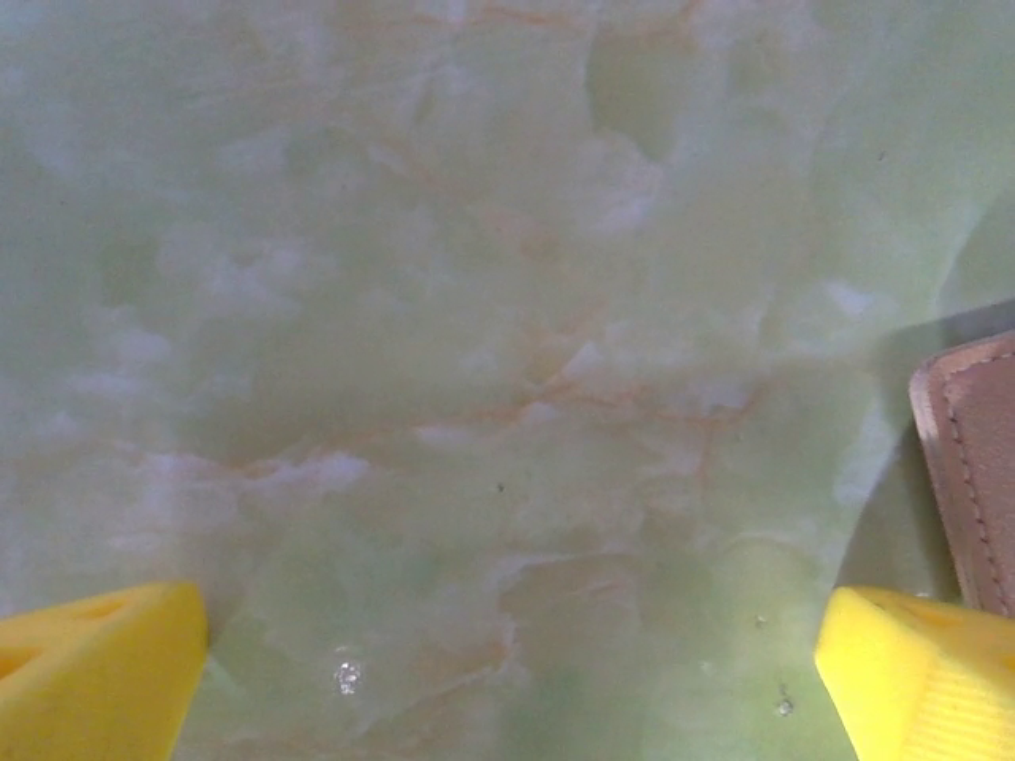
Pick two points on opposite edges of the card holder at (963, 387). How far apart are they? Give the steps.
Actual size ≈ 3.6 cm
Edges: (962, 346), (962, 590)
Size in the image = 590 - 346 = 244 px
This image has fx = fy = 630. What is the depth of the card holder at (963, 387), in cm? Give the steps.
Distance from the camera = focal length · actual size / size in the image = 630 · 3.6 / 244 = 9.3 cm
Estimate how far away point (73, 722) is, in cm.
6.8
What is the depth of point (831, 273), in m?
0.092
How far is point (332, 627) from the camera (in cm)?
9.5
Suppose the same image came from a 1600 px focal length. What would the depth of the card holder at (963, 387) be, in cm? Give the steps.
Distance from the camera = focal length · actual size / size in the image = 1600 · 3.6 / 244 = 23.6 cm
